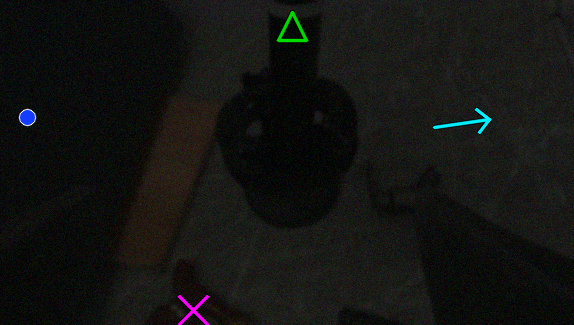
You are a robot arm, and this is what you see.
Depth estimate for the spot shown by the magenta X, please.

The spot shown by the magenta X appears at a camera distance of 54.0 centimeters.

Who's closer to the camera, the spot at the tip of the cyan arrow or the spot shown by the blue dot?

Depth-wise, of the spot at the tip of the cyan arrow and the spot shown by the blue dot, the nearer is the spot shown by the blue dot.

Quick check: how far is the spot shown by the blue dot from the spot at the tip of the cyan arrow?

The estimated distance from the spot at the tip of the cyan arrow to the spot shown by the blue dot is 51.1 centimeters.

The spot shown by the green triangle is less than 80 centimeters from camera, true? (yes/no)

yes

